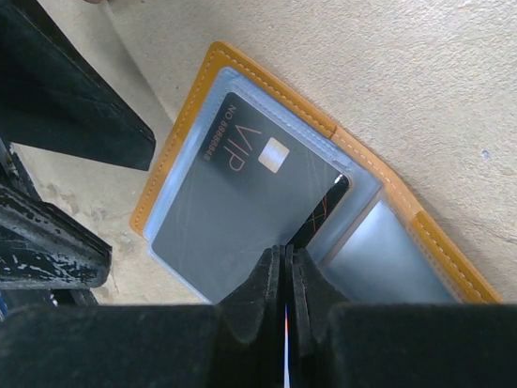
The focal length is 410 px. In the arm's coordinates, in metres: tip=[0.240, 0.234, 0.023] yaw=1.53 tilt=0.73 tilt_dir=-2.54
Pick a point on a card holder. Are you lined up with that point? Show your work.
Card holder: at (386, 256)
Spot straight below the gripper: (307, 251)
Gap right in the picture ≈ 0.033 m
Gap up in the picture ≈ 0.007 m
Picture right, in the arm's axes = (cos(yaw), sin(yaw)) = (cos(1.53), sin(1.53)) = (0.041, 0.999)
Picture up, in the arm's axes = (-sin(yaw), cos(yaw)) = (-0.999, 0.041)
Move = gap right × picture right + gap up × picture up = 0.033 × (0.041, 0.999) + 0.007 × (-0.999, 0.041) = (-0.006, 0.033) m
Goal = tip + move = (0.240, 0.234) + (-0.006, 0.033) = (0.234, 0.267) m
Length of the move = √((-0.006)² + 0.033²) = 0.034 m
Lined up (within 0.02 m)? 0.034 ≥ 0.02, so no
